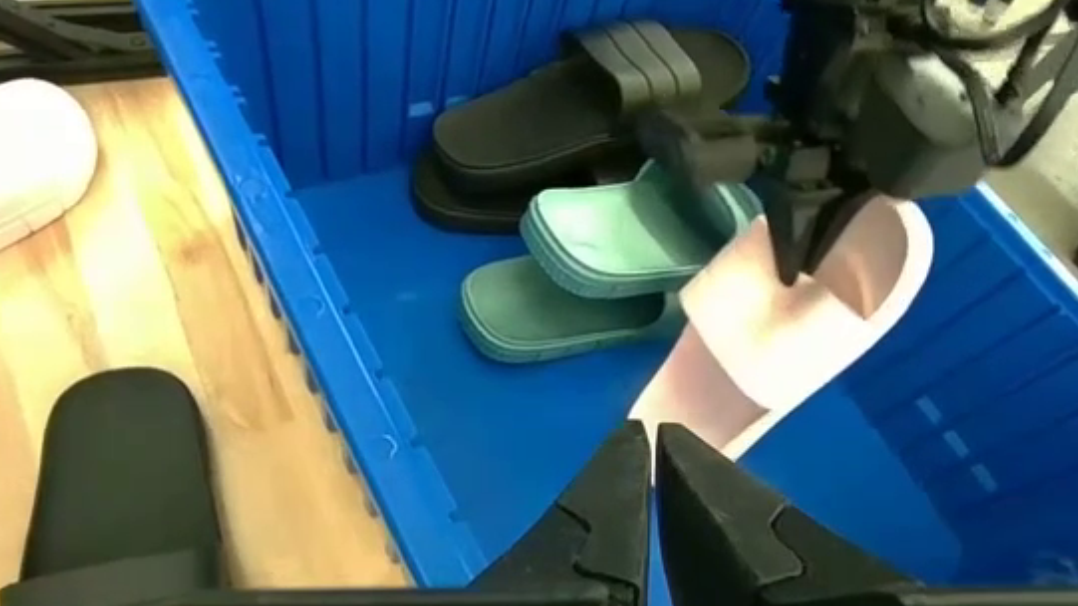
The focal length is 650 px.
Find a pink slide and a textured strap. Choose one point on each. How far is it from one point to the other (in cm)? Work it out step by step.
Pink slide: pixel (774, 337), depth ≈ 36.4 cm
Textured strap: pixel (636, 52), depth ≈ 49.3 cm
Gap in the image plane ≈ 22.8 cm
Depth gap = 49.3 - 36.4 = 12.9 cm
Straight-line distance = √(gap in the image plane² + depth gap²) = √(22.8² + 12.9²) = 26.2 cm
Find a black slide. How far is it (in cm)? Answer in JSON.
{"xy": [122, 551], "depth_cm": 32.7}
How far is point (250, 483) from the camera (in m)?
0.394
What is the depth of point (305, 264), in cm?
25.5
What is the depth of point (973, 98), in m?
0.251
